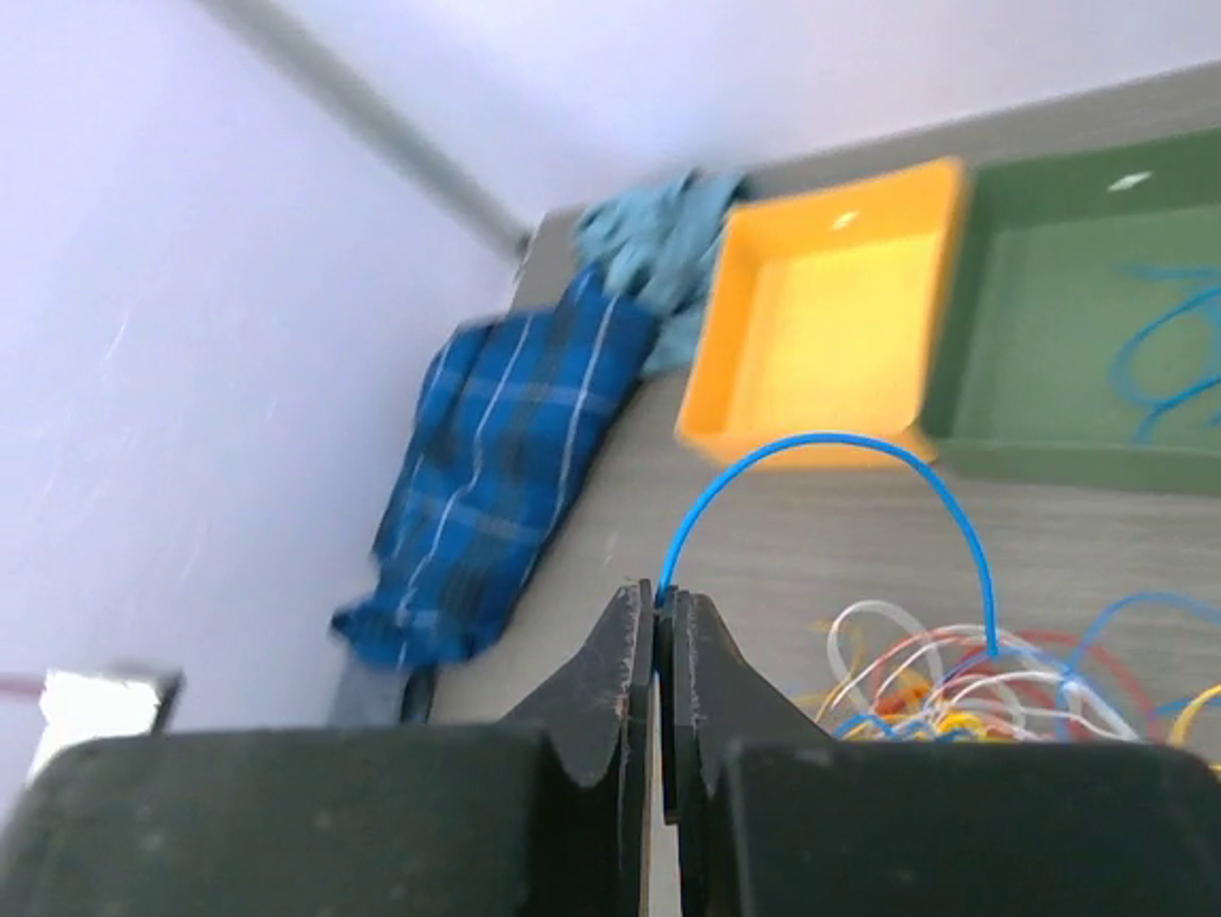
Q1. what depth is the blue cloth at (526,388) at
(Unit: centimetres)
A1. About 71.9 centimetres from the camera.

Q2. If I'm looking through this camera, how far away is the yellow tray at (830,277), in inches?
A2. The camera is 25.9 inches from the yellow tray at (830,277).

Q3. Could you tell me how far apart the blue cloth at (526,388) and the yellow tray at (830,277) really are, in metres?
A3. 0.271 metres

